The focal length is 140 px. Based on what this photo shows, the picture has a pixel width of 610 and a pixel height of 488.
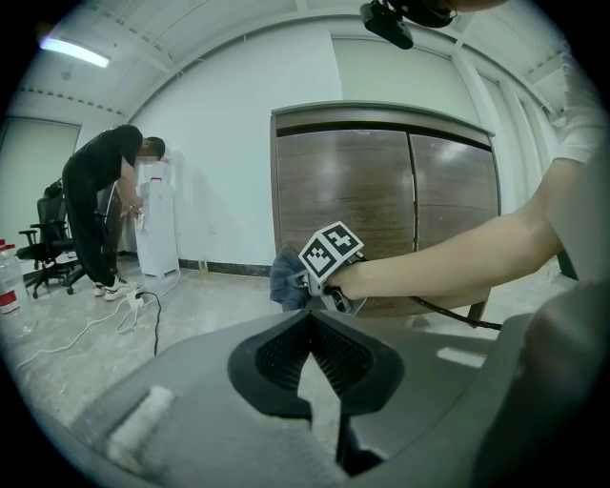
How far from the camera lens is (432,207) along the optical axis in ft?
1.007

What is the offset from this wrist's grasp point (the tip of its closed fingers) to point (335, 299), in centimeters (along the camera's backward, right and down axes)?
(-14.9, 4.8, 5.9)

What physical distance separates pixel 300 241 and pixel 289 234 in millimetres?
35

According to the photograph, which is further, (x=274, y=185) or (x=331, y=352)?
(x=274, y=185)

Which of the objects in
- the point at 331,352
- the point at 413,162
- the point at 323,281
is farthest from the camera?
the point at 413,162

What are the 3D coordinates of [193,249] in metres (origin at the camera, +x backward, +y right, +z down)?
(-1.084, -1.000, 0.075)

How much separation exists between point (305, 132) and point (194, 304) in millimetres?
920

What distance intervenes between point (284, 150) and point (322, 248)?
0.969 feet

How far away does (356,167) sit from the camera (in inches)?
12.87

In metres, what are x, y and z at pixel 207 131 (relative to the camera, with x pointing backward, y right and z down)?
(-0.914, -0.862, -0.956)

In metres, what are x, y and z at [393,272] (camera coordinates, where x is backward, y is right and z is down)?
(-0.196, 0.131, 0.048)

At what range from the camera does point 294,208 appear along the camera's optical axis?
0.366 metres

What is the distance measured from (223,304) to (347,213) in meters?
0.754

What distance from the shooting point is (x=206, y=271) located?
1.075m

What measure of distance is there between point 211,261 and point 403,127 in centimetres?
141.0

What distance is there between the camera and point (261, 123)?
84.2 cm

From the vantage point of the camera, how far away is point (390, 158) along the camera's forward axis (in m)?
0.309

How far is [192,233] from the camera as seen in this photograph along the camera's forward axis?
1.065 metres

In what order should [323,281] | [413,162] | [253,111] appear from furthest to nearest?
[253,111]
[413,162]
[323,281]

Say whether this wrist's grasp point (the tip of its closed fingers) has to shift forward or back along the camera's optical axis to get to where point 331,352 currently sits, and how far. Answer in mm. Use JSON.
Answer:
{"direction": "back", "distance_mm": 31}

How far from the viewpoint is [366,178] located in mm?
328

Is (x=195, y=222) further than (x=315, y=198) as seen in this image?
Yes

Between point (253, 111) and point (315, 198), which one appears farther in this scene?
point (253, 111)

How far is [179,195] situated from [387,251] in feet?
5.300

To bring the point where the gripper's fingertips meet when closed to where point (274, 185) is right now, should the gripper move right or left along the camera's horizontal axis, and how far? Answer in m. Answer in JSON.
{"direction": "left", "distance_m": 0.092}

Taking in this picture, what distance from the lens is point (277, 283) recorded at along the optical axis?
34.4 centimetres

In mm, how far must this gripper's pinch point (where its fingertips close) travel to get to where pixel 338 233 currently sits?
149
